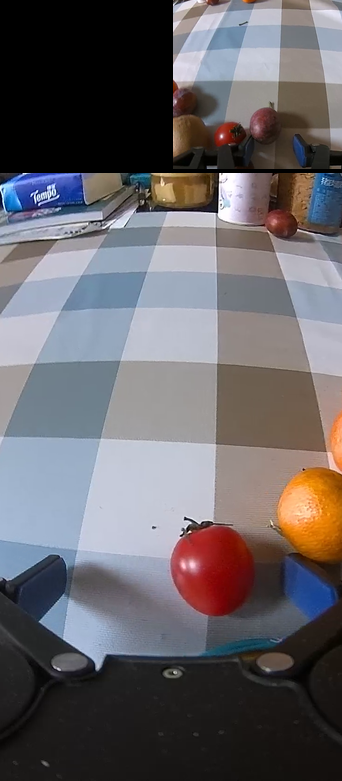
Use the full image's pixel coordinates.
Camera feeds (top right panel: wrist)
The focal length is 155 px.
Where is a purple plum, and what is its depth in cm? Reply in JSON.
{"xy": [265, 125], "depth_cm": 14.1}
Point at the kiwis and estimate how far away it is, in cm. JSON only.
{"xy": [186, 133], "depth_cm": 13.2}
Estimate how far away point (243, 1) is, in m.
0.318
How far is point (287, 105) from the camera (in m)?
0.190
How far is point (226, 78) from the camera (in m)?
0.211
